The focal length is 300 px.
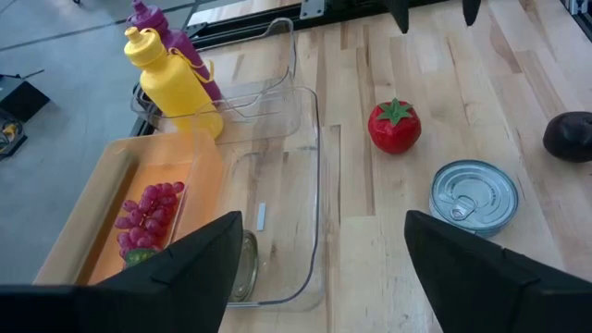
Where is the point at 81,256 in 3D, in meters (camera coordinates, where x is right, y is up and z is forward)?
(-0.309, -0.125, 0.423)

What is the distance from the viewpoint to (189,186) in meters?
0.380

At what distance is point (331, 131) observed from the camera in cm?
46.0

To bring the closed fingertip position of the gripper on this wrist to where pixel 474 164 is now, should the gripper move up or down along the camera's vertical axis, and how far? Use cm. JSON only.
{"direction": "up", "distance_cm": 2.5}

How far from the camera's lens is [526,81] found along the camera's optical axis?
419 millimetres

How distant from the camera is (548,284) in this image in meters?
0.058

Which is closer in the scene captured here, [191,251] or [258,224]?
[191,251]

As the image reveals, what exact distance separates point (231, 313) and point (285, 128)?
279mm

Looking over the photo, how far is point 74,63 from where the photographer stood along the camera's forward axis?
2.884 m

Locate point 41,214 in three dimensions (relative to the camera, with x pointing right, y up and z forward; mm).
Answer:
(-1596, -279, 1837)

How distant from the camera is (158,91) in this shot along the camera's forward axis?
0.403 m

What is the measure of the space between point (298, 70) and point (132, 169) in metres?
0.344

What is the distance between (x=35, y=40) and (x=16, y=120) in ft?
5.299

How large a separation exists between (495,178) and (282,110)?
321 mm

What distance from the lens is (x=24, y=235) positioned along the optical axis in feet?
5.807

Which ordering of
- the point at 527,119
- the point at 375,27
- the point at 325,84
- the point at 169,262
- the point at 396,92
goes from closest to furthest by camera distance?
1. the point at 169,262
2. the point at 527,119
3. the point at 396,92
4. the point at 325,84
5. the point at 375,27

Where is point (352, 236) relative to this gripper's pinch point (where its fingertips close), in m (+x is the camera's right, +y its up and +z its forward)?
(0.056, -0.062, 0.253)

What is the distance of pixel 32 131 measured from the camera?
2.399 m

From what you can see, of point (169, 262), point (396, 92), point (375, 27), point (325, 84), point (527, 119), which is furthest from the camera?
point (375, 27)

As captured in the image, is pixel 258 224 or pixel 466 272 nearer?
pixel 466 272

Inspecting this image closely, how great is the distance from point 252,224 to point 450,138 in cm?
29.1

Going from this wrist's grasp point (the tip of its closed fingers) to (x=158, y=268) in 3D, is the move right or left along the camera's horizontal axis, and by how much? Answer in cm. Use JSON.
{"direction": "left", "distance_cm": 4.0}

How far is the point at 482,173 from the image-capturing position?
0.332 meters

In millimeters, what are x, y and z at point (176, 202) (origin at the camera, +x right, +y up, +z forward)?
(-179, -48, 436)

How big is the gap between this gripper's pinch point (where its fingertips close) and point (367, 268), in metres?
0.256

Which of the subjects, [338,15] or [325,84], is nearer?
[325,84]

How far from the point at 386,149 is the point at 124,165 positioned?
423mm
